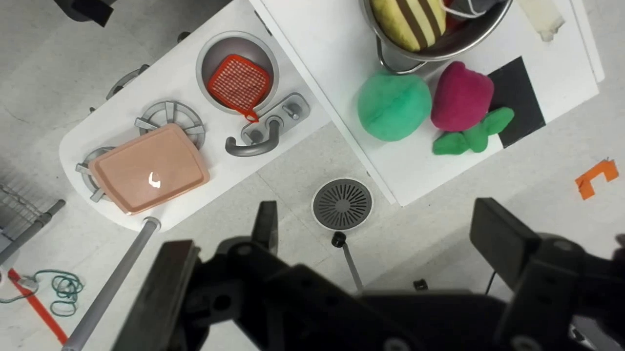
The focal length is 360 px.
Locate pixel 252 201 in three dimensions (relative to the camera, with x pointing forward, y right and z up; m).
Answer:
(1.337, -0.220, -0.098)

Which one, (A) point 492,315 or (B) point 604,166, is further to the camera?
(B) point 604,166

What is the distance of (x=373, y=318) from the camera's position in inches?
2.98

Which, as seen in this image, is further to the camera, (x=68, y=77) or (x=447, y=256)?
(x=447, y=256)

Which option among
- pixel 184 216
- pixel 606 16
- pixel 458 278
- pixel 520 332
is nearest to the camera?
pixel 520 332

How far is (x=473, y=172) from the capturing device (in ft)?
4.394

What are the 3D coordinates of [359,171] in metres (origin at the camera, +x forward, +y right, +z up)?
(1.314, 0.174, 0.015)

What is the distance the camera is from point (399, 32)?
0.299 metres

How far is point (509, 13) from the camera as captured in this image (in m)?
0.341

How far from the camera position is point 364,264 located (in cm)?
150.2

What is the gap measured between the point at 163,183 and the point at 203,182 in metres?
0.088

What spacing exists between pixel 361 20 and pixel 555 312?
310 mm

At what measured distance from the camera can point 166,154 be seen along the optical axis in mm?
749

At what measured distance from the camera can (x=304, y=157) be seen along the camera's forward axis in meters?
1.270

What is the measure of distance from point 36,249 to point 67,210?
0.768 feet

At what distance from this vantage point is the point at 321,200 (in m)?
1.331

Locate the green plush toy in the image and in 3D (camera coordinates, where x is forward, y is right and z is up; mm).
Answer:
(395, 107), at (315, 73, 60)

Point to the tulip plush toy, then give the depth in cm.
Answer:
(462,98), 33.0 cm

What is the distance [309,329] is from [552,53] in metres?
0.401

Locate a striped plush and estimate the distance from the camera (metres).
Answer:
[409, 22], 0.291 metres
